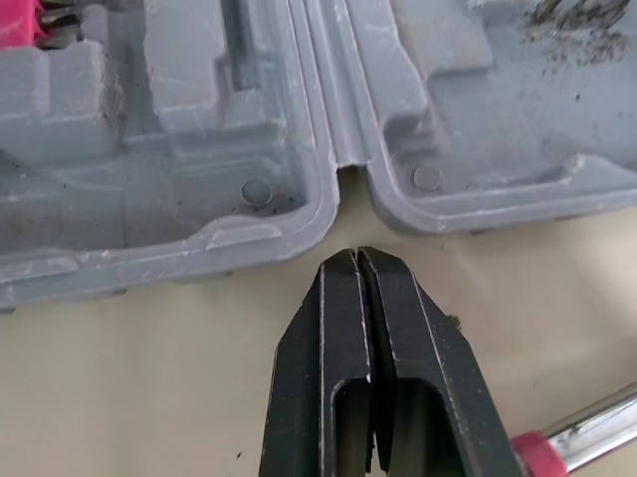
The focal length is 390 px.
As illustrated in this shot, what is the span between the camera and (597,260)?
0.350ft

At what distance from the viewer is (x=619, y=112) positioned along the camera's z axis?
11.5cm

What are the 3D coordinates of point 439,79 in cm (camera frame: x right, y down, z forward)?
(3.4, -4.6, 11.0)

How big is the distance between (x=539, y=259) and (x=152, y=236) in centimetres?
10.0

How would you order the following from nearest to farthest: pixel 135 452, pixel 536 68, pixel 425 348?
pixel 425 348 < pixel 135 452 < pixel 536 68

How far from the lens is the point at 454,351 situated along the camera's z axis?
6.2cm

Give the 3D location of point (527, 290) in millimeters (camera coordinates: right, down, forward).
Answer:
(55, 14, 103)

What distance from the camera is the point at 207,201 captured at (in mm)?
97

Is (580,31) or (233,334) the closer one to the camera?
(233,334)

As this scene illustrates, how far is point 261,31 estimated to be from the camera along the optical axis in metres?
0.095

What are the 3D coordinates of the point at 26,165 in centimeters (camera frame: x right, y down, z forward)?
(-7.2, -1.8, 9.5)

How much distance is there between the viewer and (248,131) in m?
0.095

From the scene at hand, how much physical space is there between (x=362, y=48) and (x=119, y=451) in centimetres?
11.0

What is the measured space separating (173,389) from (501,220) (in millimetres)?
83

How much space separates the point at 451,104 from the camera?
110 mm

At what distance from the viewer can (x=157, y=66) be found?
95mm

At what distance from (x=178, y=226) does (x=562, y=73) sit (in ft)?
0.392

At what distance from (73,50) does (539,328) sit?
0.441 ft

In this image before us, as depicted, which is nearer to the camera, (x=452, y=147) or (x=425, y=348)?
(x=425, y=348)

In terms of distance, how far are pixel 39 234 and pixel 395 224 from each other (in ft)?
0.272

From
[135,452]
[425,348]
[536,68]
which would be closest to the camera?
[425,348]

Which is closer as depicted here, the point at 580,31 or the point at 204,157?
the point at 204,157

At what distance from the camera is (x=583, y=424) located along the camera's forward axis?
91 mm
